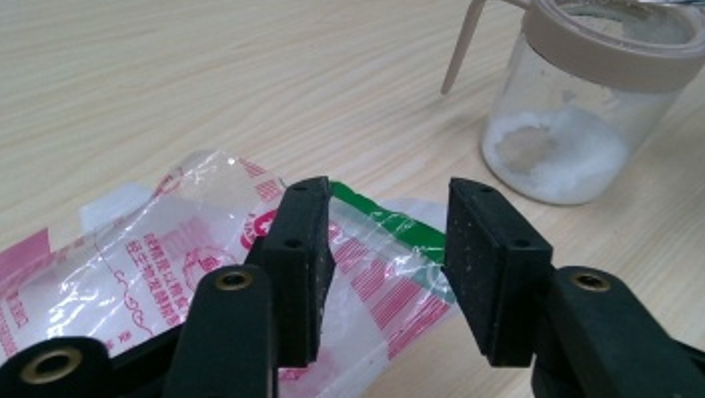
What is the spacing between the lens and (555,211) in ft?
0.787

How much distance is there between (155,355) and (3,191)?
21.4 cm

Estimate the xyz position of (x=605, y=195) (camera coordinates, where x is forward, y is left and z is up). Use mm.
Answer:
(251, -149, 2)

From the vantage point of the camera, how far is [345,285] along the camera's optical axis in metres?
0.156

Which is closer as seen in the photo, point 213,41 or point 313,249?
point 313,249

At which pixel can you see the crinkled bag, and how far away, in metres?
[137, 275], 0.145 metres

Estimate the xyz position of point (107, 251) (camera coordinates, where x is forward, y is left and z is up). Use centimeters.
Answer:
(14.7, 8.3, -1.8)

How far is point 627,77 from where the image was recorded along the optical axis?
18.7cm

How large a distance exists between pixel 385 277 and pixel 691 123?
0.954 ft

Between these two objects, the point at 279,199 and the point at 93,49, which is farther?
the point at 93,49

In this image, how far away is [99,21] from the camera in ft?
1.115

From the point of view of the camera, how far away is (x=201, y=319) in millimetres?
64

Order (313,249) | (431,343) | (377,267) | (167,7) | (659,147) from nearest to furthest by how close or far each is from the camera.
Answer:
1. (313,249)
2. (377,267)
3. (431,343)
4. (659,147)
5. (167,7)

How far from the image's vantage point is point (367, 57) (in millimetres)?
333

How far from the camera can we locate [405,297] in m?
0.150

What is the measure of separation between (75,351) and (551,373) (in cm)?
7.3

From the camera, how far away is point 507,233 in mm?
82

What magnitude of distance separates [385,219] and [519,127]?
0.101 metres
